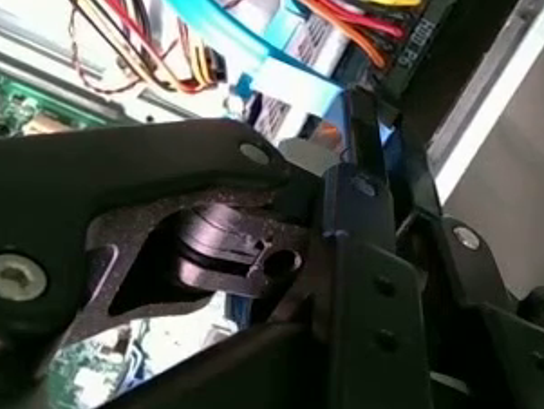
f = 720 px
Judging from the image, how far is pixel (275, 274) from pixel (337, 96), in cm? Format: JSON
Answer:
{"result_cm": 5.7}
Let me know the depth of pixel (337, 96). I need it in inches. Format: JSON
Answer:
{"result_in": 6.3}
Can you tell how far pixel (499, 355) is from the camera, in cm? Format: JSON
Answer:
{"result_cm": 9.2}
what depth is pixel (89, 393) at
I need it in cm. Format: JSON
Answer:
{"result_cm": 37.4}
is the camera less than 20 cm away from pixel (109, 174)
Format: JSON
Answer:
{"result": true}
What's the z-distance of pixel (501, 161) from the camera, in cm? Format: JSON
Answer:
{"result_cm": 28.3}
